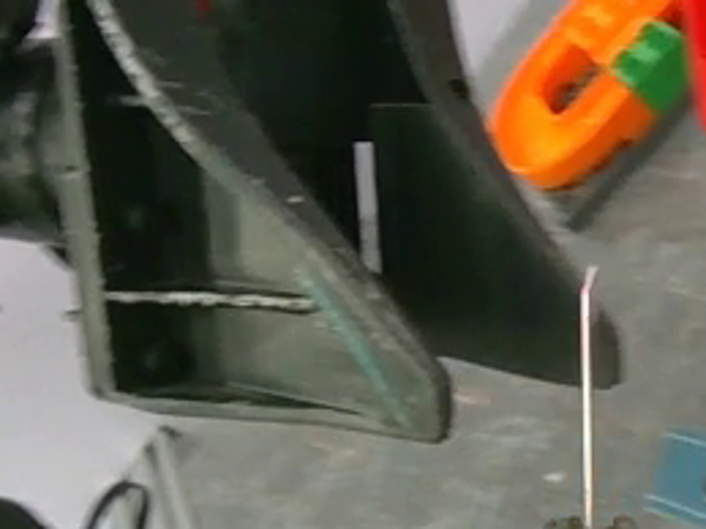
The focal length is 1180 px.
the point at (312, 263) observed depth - 22.8 centimetres
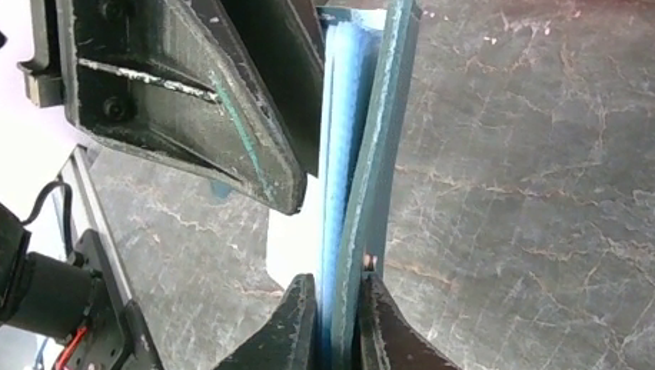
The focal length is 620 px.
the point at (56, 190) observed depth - 75.9 centimetres
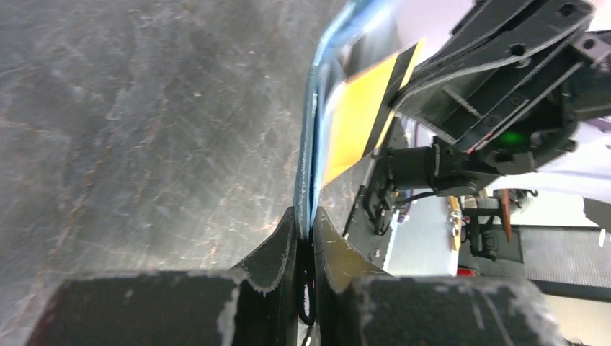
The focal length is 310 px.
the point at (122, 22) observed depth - 17.6 centimetres
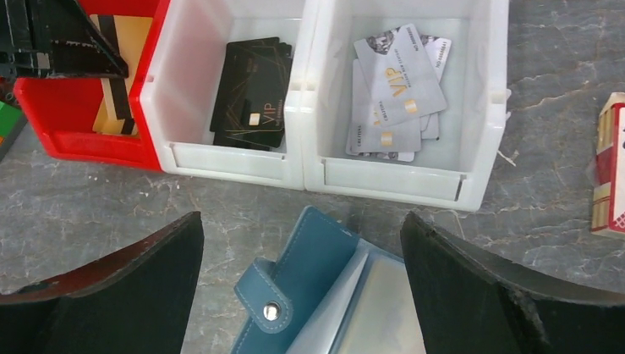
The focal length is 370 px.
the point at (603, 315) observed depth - 5.0 centimetres
